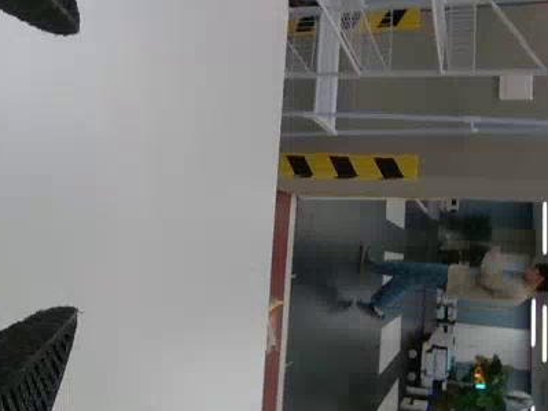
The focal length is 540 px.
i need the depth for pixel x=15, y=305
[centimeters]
About 27.1 cm.
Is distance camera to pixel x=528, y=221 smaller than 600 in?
Yes.
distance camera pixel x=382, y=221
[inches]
258.9 in.
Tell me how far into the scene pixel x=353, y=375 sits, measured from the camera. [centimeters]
Its depth is about 520.0 cm.
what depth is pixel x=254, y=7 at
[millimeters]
I'd say 522 mm.
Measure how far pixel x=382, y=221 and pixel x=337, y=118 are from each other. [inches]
Straight line: 177.2 in.
